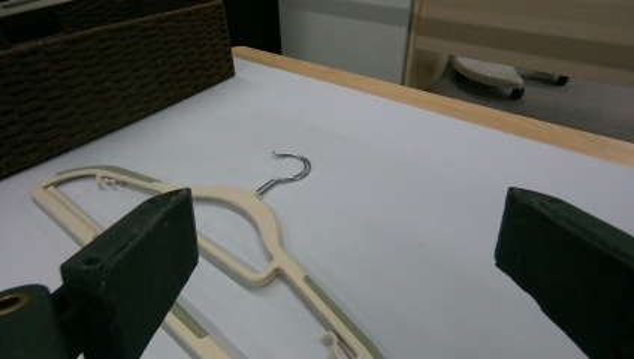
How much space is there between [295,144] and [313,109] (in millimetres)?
87

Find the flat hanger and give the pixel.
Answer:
(247,247)

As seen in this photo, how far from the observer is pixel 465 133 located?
398mm

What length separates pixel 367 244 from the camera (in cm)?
27.8

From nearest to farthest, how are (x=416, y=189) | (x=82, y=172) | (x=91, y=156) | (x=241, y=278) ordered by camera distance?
(x=241, y=278), (x=416, y=189), (x=82, y=172), (x=91, y=156)

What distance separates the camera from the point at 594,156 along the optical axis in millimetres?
388

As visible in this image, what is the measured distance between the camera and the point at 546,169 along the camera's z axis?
0.341 meters

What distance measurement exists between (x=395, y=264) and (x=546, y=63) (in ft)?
4.338

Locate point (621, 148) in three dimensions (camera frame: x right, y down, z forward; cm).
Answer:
(37.2, -3.7, 39.4)

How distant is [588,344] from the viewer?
69mm

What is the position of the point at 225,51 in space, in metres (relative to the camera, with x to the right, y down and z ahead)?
(-0.149, -0.208, 0.528)

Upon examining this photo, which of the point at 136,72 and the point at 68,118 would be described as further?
the point at 136,72

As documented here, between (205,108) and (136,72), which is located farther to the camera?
(205,108)

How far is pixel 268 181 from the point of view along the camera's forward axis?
1.133 feet

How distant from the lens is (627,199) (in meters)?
0.303

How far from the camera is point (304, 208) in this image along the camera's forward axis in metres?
0.314

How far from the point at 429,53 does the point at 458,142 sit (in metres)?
1.446

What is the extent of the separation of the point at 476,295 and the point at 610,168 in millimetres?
236
